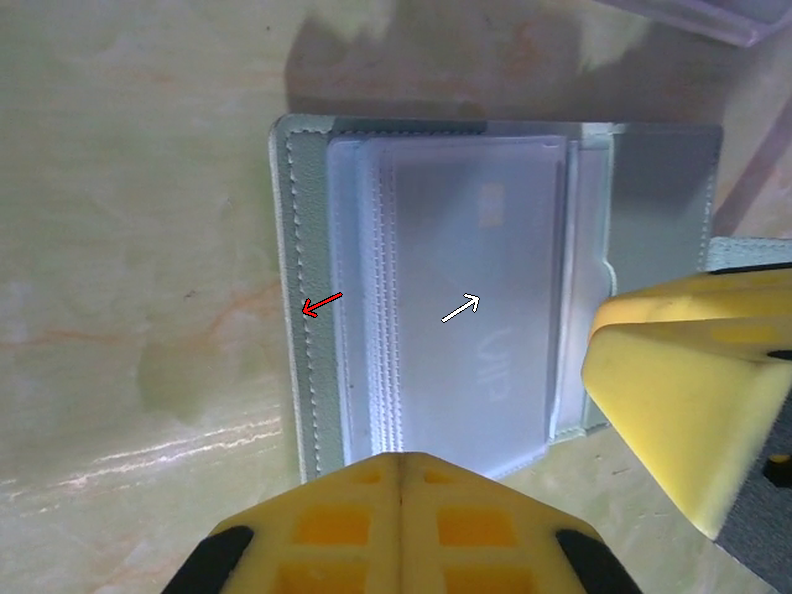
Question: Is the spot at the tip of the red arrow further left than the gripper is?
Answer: yep

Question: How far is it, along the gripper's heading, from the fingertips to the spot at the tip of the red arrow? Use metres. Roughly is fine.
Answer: 0.02 m

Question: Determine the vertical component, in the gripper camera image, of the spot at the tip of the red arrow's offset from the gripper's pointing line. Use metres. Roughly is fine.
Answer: up 0.02 m

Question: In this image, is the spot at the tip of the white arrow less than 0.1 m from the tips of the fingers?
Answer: yep

